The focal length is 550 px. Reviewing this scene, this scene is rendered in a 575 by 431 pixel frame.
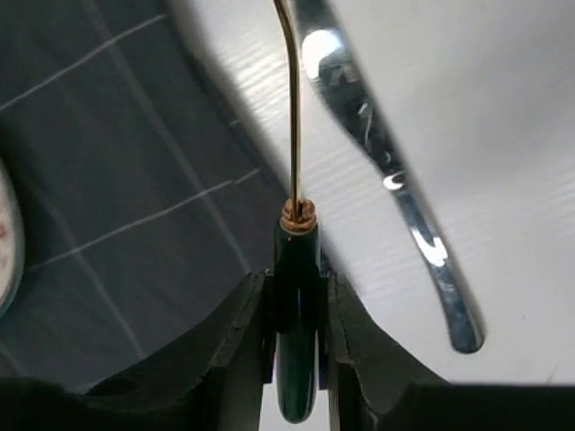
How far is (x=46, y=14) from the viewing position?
282mm

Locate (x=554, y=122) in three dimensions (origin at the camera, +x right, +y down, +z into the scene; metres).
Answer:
(0.127, -0.044, 0.253)

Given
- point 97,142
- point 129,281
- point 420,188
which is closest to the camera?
point 420,188

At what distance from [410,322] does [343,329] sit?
223mm

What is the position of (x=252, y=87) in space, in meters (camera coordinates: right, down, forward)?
(-0.017, -0.065, 0.279)

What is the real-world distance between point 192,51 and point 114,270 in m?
0.14

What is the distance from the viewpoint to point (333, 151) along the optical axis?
283 mm

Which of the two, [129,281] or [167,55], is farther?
[129,281]

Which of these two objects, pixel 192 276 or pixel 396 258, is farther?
pixel 192 276

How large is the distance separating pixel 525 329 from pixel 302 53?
19.2 centimetres

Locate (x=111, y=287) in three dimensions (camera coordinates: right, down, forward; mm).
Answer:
(-108, 44, 344)

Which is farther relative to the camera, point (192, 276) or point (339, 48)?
point (192, 276)

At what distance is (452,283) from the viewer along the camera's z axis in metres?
0.30

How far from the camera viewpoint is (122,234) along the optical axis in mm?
327

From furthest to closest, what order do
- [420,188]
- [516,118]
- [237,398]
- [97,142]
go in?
[97,142]
[420,188]
[516,118]
[237,398]

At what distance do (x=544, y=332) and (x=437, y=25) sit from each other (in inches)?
6.92

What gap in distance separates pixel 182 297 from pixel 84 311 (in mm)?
70

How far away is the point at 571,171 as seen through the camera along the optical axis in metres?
0.26

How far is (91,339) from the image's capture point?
0.36 metres

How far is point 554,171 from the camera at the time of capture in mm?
262

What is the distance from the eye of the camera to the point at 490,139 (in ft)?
0.86

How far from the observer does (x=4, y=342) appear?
381mm

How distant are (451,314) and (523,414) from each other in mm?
285
